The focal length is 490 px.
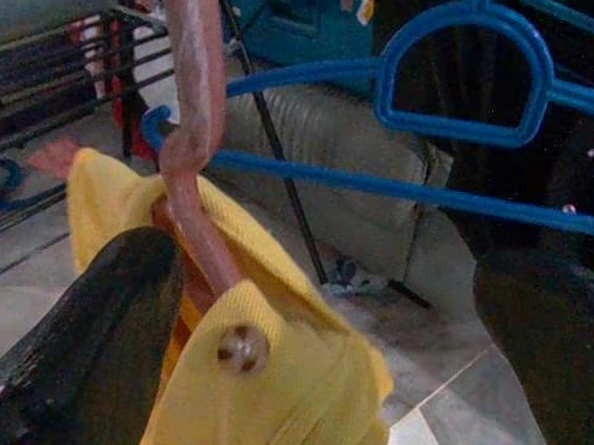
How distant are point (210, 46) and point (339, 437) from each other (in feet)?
0.335

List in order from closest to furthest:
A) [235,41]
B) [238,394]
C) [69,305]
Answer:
[69,305], [238,394], [235,41]

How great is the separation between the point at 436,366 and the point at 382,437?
2.668 feet

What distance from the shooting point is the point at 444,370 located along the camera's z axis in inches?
35.39

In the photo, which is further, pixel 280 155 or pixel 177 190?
pixel 280 155

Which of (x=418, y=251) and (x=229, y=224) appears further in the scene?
(x=418, y=251)

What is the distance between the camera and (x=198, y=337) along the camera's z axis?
11.4cm

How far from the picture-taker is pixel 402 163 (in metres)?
0.775

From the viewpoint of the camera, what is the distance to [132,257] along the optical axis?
8.2 centimetres

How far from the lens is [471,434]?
32.23 inches

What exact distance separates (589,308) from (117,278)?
0.071 metres

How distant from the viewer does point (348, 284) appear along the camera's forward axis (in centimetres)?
100.1

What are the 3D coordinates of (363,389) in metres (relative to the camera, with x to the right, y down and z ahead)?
(0.018, 0.045, 0.131)

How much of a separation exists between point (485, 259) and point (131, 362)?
6.9cm

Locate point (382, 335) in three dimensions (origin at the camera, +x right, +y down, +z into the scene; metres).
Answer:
(0.166, 0.219, 0.948)

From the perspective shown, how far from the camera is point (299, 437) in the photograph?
11.7 cm

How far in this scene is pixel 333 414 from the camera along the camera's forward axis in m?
0.128

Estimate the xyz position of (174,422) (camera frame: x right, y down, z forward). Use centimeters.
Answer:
(-2.9, 4.8, 11.7)

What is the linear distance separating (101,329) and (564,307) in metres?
0.068

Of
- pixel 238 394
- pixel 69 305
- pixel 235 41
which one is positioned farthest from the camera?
pixel 235 41

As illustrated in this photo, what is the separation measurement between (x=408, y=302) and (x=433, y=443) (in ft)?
0.925

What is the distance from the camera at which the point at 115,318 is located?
0.069 m

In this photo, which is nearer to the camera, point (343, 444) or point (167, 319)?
point (167, 319)
